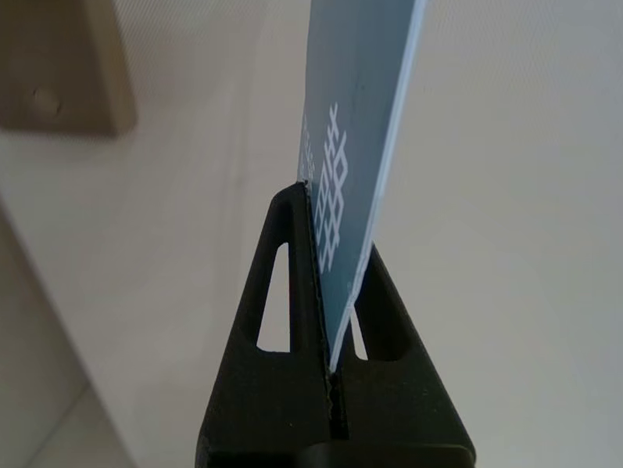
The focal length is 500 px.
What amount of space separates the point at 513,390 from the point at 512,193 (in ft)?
0.58

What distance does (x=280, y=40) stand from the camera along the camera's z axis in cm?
20.7

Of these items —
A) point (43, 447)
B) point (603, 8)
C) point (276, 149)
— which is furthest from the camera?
point (43, 447)

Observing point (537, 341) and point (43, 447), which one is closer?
point (537, 341)

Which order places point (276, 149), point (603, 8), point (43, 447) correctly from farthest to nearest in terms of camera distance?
1. point (43, 447)
2. point (276, 149)
3. point (603, 8)

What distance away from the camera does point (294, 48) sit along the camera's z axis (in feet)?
0.68

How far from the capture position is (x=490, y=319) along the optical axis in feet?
1.02

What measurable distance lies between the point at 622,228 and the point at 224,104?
0.645 ft

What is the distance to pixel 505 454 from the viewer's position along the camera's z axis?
426mm

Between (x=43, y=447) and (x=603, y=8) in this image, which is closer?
(x=603, y=8)

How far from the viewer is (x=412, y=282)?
0.30 meters

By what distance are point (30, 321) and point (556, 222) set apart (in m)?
0.80

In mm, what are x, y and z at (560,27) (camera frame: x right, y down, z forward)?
(90, -75, 189)

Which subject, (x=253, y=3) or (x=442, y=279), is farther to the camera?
(x=442, y=279)

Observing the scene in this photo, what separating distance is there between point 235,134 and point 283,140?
23 mm

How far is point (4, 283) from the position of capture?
70.7 cm

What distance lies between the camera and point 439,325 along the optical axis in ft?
1.05

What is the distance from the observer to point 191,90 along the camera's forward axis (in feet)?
0.74

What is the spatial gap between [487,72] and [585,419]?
28.7cm

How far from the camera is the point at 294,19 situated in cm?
20.0

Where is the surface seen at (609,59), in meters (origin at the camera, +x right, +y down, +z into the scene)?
(0.110, -0.065, 0.195)

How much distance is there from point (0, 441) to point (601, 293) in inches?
34.90

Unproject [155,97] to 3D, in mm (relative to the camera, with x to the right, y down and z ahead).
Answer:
(-75, -65, 232)
